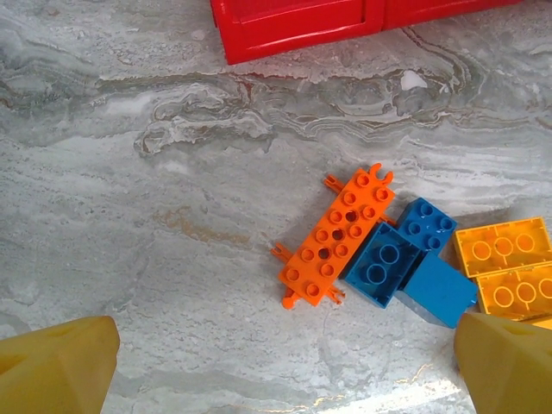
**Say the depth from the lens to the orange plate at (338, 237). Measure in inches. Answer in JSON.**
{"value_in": 9.1}

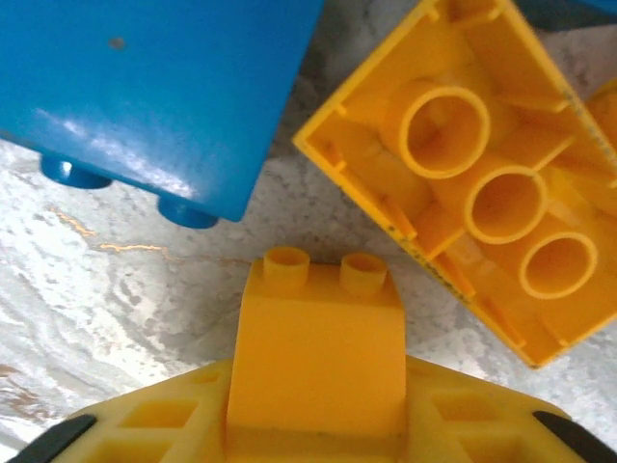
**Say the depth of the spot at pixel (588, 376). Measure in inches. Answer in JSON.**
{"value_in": 4.1}

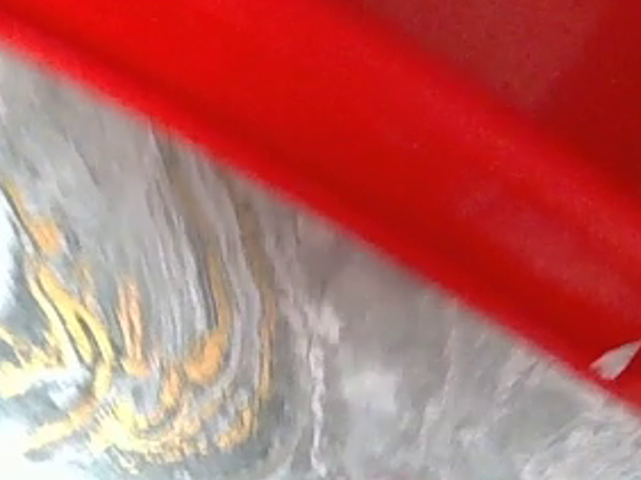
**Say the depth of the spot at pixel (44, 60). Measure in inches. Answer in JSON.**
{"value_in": 3.8}

